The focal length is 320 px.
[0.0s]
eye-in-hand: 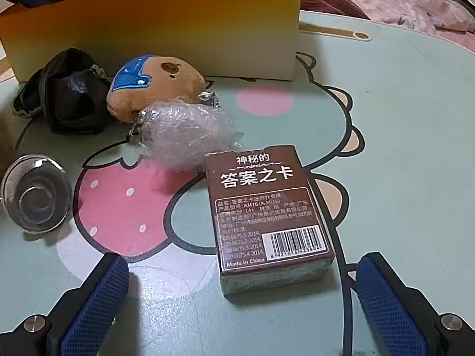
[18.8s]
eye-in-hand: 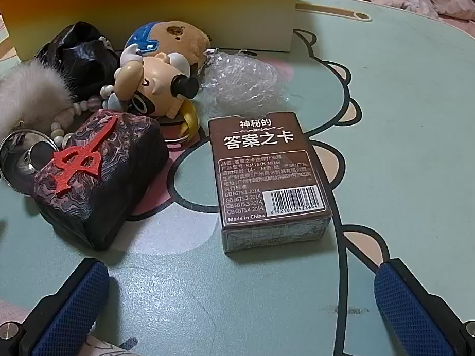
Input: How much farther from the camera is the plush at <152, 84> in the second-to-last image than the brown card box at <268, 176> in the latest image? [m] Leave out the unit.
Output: 0.04
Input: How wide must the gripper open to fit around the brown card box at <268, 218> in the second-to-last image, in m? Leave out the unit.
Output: 0.04
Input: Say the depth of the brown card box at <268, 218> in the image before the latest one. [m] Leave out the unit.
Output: 0.11
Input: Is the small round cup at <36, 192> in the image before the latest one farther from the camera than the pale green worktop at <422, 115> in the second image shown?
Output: No
